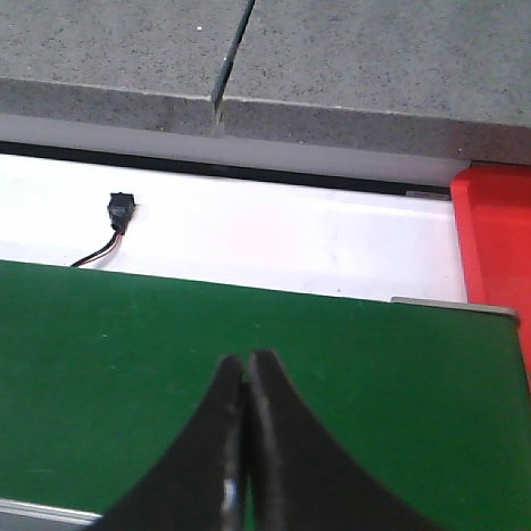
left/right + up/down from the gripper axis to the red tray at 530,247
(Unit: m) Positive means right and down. +0.240, +0.100
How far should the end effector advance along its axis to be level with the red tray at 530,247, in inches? 13.9
